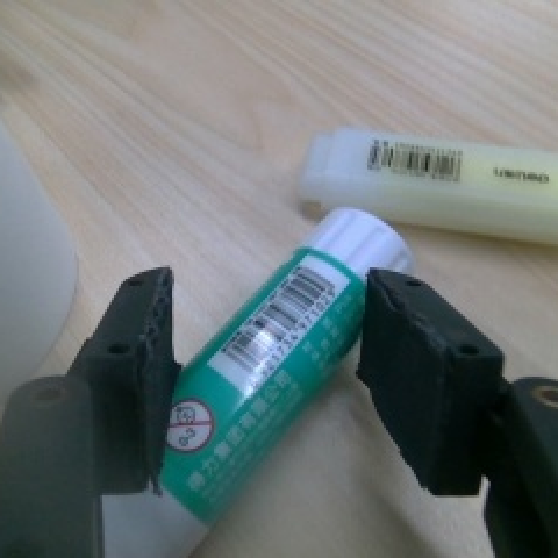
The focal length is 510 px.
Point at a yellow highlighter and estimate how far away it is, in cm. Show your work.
Location: (510, 194)
Endpoints: (506, 238), (516, 151)
Size in pixels = √((516 - 506)² + (238 - 151)²) = 88 px
Real size ≈ 2.3 cm
Distance from the camera = focal length × real size / size in pixels = 510 × 2.3 / 88 = 13.3 cm
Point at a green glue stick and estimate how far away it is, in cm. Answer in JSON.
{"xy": [273, 359], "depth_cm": 10.5}
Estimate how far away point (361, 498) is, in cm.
10.8
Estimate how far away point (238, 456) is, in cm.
8.5
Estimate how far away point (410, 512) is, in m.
0.105
